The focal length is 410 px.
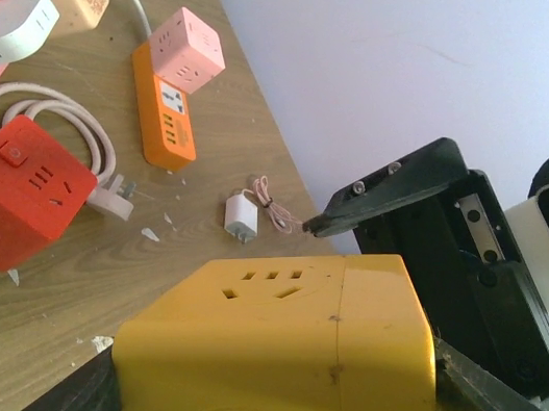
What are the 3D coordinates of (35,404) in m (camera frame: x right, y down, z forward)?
(-0.037, 0.030, 0.061)

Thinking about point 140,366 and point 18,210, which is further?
point 18,210

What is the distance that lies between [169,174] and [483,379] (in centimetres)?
43.2

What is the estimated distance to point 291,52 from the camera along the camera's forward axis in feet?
2.65

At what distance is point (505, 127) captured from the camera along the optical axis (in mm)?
668

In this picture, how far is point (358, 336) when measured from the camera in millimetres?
66

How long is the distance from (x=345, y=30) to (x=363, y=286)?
0.76 m

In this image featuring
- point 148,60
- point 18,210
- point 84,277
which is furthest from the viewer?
point 148,60

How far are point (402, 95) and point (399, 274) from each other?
0.70m

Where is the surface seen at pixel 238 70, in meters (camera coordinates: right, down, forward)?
(-0.065, -0.241, 0.735)

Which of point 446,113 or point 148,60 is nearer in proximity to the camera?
point 148,60

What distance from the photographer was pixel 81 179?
0.841 ft

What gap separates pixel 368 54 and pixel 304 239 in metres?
0.36

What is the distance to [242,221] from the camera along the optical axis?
50.4 cm

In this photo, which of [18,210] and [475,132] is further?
[475,132]

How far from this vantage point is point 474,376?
2.68 inches

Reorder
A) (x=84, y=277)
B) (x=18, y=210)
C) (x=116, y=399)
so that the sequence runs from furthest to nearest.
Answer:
(x=84, y=277)
(x=18, y=210)
(x=116, y=399)

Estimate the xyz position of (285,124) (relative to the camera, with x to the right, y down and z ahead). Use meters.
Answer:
(0.023, -0.163, 0.830)

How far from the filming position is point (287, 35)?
2.646 feet

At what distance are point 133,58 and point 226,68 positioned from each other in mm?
234

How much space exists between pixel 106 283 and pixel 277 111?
57.2 cm

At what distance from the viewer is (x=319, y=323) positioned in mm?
70

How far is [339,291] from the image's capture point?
85 mm
